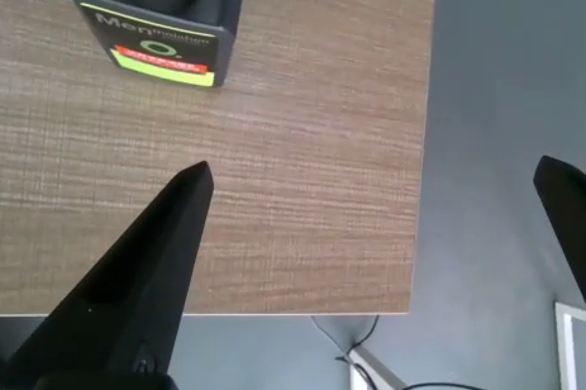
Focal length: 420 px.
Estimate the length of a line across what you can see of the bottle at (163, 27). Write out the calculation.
True size ≈ 6.4 cm
Endpoints: (91, 27), (237, 27)
Size in the image = 237 - 91 = 146 px
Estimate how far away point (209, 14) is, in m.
0.163
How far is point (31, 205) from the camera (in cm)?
22.2
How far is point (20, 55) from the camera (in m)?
0.222
